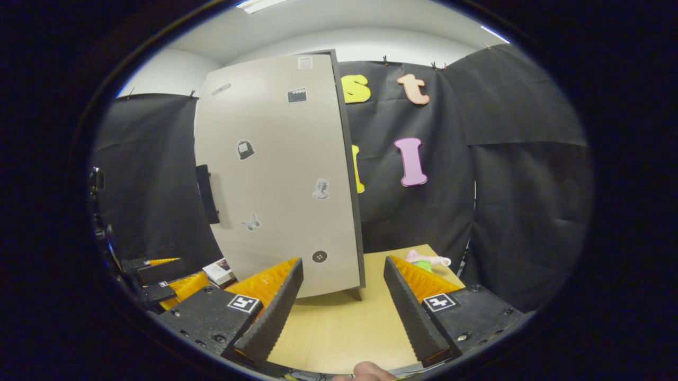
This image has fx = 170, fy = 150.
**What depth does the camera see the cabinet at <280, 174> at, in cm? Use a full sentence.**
The range from the camera to the cabinet at <280, 174> is 33.8cm.

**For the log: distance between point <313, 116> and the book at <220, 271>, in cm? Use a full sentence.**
The book at <220, 271> lies at a distance from point <313, 116> of about 57.0cm.

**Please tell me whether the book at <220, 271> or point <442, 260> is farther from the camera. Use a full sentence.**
Out of the book at <220, 271> and point <442, 260>, the one further from the camera is point <442, 260>.

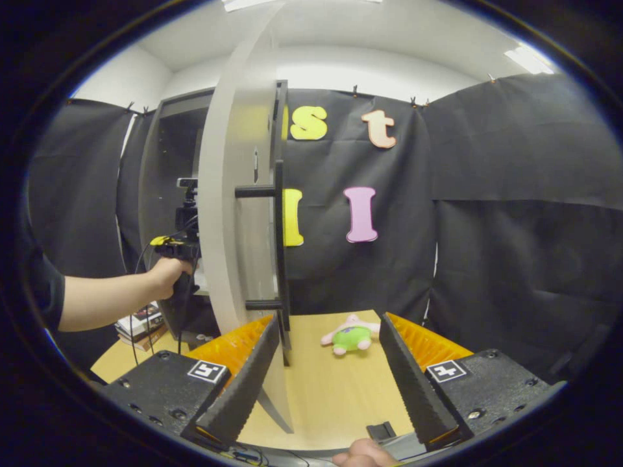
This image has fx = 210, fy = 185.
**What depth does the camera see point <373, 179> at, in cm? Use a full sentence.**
The range from the camera to point <373, 179> is 89.3cm.

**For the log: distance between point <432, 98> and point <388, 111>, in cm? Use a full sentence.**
Point <388, 111> lies at a distance from point <432, 98> of about 35.1cm.

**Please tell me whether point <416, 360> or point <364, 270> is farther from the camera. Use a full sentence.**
Out of point <416, 360> and point <364, 270>, the one further from the camera is point <364, 270>.

